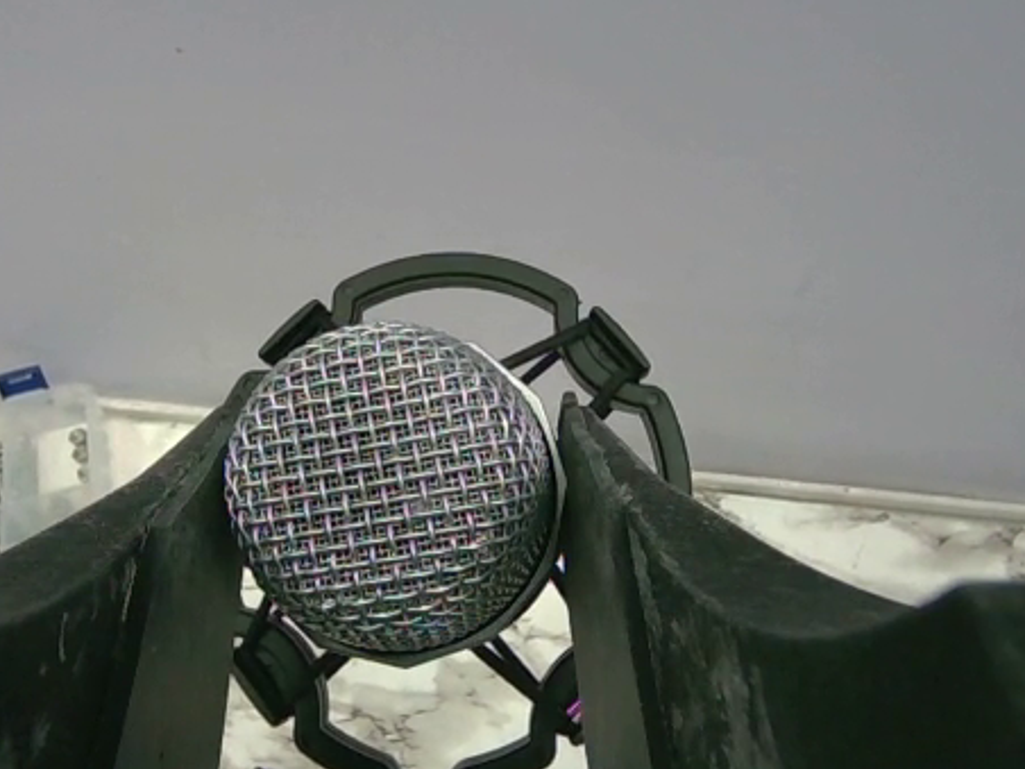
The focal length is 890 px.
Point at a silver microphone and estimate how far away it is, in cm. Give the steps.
Position in the image: (391, 475)
Endpoints: (345, 327), (444, 652)
Span in pixels = sqrt((444 - 345)^2 + (652 - 327)^2) = 340 px
Actual span ≈ 4.6 cm
Depth = focal length * actual span / span in pixels = 890 * 4.6 / 340 = 12.0 cm
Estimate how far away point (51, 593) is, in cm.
7.4
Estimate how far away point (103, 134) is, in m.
0.351
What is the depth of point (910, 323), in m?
0.380
